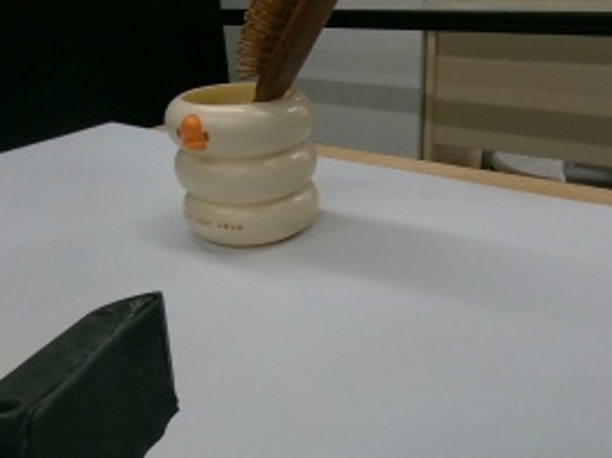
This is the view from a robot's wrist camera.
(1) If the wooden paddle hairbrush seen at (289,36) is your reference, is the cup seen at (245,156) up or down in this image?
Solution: down
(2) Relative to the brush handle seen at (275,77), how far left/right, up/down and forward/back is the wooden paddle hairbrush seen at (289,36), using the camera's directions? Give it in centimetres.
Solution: right 1.1 centimeters, then up 1.8 centimeters, then back 1.8 centimeters
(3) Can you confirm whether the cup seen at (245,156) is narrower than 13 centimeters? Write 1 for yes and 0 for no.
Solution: 1
